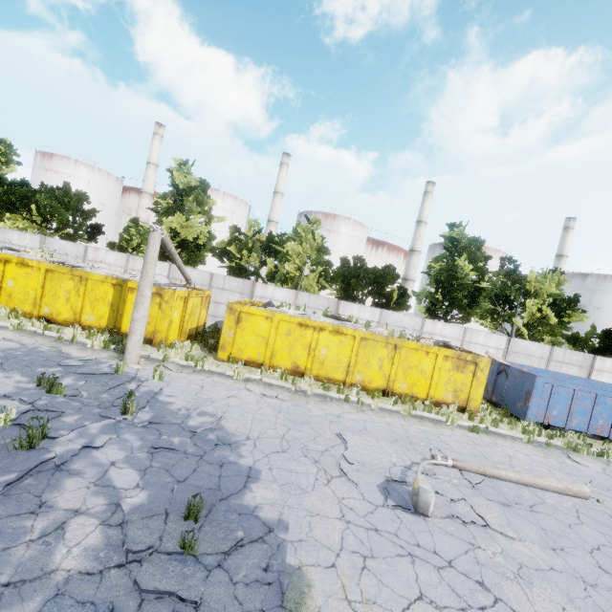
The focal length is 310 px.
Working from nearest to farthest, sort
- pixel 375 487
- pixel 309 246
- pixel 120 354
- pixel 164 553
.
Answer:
pixel 164 553, pixel 375 487, pixel 120 354, pixel 309 246

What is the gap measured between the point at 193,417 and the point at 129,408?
58.7 inches

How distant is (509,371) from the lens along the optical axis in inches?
605

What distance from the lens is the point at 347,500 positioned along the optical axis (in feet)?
19.3

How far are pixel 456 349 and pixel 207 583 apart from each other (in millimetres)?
13332

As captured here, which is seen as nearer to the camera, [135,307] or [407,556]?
[407,556]

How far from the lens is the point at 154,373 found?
32.0 feet

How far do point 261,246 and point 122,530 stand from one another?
80.7 ft

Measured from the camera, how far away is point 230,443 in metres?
7.01

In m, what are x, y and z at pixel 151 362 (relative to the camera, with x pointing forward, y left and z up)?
(11.30, 5.70, -2.10)

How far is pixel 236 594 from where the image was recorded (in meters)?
3.69

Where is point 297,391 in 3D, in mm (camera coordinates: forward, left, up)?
(11625, 309, -3251)

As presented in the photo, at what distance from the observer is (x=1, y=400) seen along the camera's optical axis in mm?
6746

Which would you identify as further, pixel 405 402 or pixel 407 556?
pixel 405 402

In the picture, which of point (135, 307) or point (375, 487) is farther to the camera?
point (135, 307)

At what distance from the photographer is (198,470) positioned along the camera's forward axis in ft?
19.0

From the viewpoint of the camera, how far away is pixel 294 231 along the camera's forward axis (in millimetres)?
22328

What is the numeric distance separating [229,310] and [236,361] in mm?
2317

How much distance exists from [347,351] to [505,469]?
6.73m

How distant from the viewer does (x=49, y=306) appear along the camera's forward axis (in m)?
13.4

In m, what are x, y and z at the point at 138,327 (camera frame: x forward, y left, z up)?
(10.61, 5.82, -0.75)

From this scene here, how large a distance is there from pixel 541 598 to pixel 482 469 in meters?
3.53

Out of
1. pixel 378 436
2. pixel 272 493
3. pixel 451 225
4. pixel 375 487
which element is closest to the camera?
pixel 272 493
